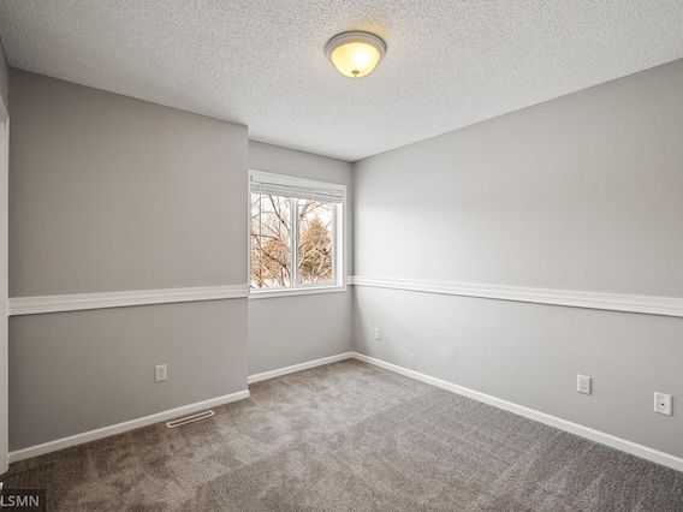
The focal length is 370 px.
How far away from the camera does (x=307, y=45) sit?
2.09 metres

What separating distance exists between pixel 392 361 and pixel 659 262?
251 centimetres

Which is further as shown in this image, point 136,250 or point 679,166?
point 136,250

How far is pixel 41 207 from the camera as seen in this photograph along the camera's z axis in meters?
2.43

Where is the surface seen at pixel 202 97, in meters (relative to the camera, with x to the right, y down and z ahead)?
(-1.03, -1.17, 2.77)

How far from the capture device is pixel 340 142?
12.5 ft

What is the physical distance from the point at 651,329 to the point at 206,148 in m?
3.45

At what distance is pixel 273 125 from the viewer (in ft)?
11.0

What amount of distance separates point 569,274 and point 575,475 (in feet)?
4.24

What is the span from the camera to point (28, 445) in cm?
237

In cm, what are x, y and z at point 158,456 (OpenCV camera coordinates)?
(-116, 127, 238)

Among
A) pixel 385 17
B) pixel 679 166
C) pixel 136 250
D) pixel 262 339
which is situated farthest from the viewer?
pixel 262 339

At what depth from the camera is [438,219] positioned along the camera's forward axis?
360 centimetres

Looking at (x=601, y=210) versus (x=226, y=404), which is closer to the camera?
(x=601, y=210)

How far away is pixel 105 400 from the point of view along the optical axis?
264 centimetres

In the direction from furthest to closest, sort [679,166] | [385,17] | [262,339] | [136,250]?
1. [262,339]
2. [136,250]
3. [679,166]
4. [385,17]

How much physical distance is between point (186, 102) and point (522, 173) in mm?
2672

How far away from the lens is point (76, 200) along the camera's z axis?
2547 mm

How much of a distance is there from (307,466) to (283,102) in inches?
99.6

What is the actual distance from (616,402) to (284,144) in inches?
139

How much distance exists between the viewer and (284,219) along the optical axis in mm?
4090

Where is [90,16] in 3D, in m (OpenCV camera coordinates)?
(-1.24, -1.19, 1.87)

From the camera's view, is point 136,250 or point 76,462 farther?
point 136,250
